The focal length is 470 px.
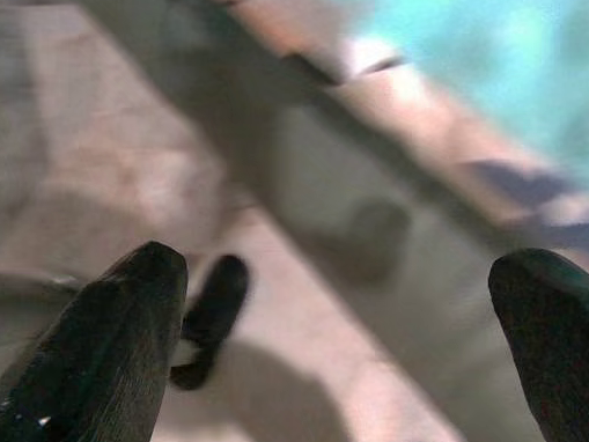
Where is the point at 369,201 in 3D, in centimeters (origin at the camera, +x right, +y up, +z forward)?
(2.8, 0.7, 17.6)

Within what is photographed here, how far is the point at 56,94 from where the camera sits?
833mm

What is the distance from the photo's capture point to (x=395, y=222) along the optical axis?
6.71 inches

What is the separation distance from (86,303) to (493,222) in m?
0.12

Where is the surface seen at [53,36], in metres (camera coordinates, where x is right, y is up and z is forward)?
(-0.434, 0.332, 0.852)

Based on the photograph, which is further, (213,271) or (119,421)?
(213,271)

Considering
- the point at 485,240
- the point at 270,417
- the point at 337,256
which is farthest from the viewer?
the point at 270,417

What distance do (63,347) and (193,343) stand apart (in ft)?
1.95

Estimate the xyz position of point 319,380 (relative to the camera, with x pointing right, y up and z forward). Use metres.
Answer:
(0.032, -0.202, 0.583)

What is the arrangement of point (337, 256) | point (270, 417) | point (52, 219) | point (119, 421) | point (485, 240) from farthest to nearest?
point (52, 219) > point (270, 417) > point (337, 256) > point (485, 240) > point (119, 421)

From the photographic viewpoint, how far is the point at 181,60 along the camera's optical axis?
22.2cm

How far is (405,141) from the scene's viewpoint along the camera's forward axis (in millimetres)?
160

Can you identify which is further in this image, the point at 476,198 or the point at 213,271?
the point at 213,271

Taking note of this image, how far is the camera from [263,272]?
0.63 meters

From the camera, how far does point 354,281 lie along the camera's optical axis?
0.642 feet

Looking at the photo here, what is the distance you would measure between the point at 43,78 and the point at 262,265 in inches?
21.99

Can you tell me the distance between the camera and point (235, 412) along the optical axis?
1.976 ft

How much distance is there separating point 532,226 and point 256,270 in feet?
1.68

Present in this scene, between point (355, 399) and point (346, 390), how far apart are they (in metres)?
0.02

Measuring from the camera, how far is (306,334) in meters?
0.60

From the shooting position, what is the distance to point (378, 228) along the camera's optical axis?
0.577 feet

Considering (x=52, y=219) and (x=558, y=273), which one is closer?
(x=558, y=273)

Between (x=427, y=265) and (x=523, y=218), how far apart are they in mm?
38
